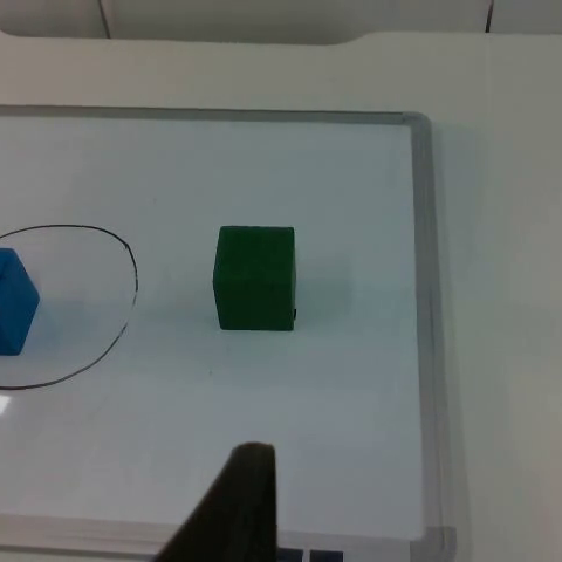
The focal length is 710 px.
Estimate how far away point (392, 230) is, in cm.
52.4
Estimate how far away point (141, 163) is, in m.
0.59
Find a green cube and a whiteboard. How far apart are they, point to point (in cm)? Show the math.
Green cube: at (255, 264), depth ≈ 43.6 cm
Whiteboard: at (125, 441), depth ≈ 42.2 cm
Difference across the image ≈ 13.0 cm
Depth difference = 43.6 - 42.2 = 1.4 cm
Distance = √(difference across the image² + depth difference²) = √(13.0² + 1.4²) = 13.1 cm
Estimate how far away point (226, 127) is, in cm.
61.3
